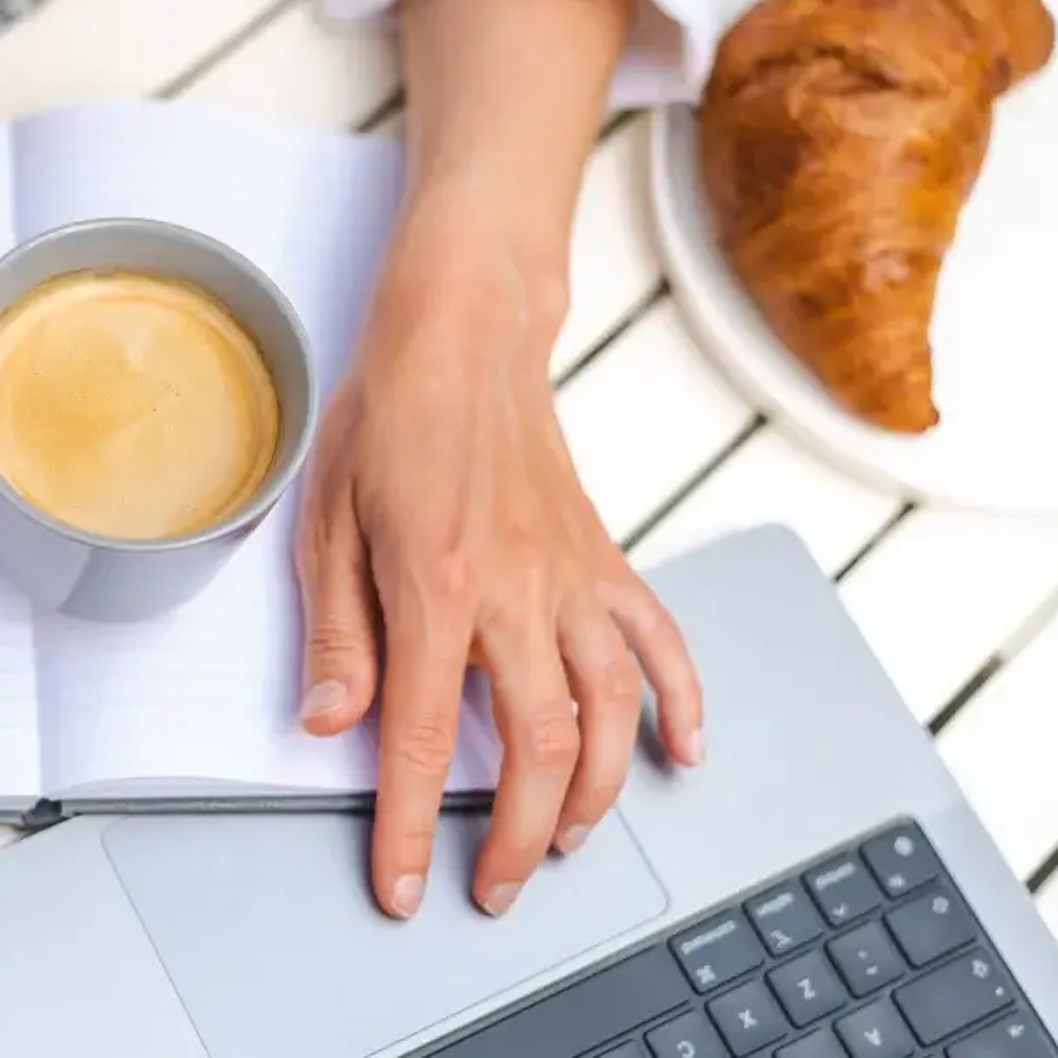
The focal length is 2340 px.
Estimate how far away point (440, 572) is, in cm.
65.6
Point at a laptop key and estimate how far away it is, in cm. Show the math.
Position in the image: (954, 996)
Opposite edges: (905, 1017), (1003, 973)
Size in the image = sqrt((1003 - 905)^2 + (1017 - 973)^2) = 107 px
True size ≈ 3.0 cm
Depth = focal length * true size / size in the image = 2340 * 3.0 / 107 = 65.6 cm
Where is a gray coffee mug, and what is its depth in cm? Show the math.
Position in the image: (61, 544)
Opposite edges: (35, 605), (175, 227)
Size in the image = sqrt((175 - 35)^2 + (605 - 227)^2) = 403 px
True size ≈ 10.2 cm
Depth = focal length * true size / size in the image = 2340 * 10.2 / 403 = 59.2 cm
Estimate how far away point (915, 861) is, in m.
0.66
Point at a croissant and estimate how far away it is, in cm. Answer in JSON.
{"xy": [863, 159], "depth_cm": 70.5}
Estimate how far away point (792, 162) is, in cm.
70.7
